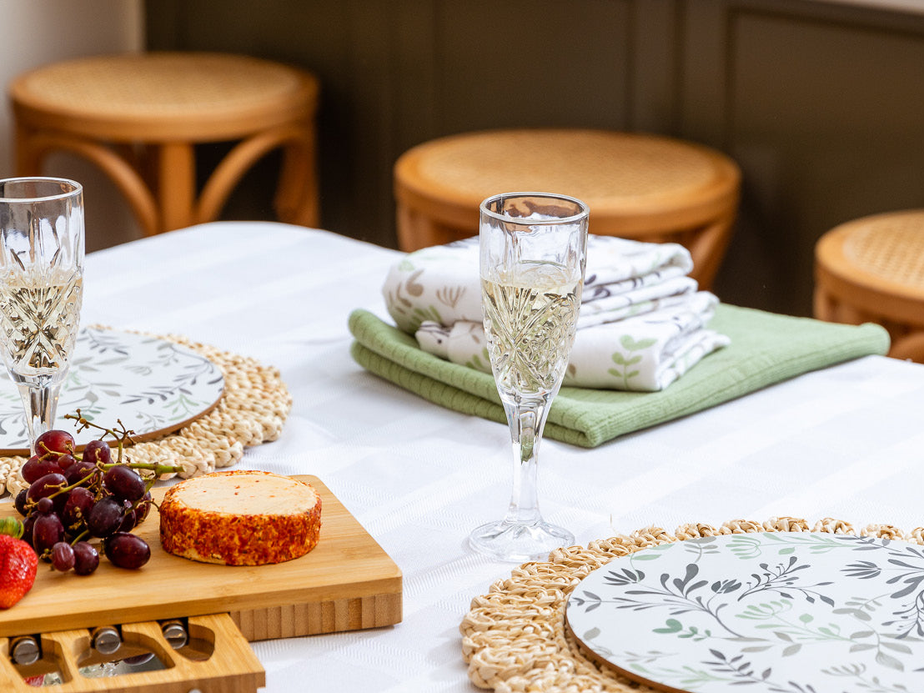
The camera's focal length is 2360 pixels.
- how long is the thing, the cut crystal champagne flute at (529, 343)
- approx. 22 cm
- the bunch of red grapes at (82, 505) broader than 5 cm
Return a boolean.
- true
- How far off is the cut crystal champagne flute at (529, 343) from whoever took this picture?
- approx. 138 cm
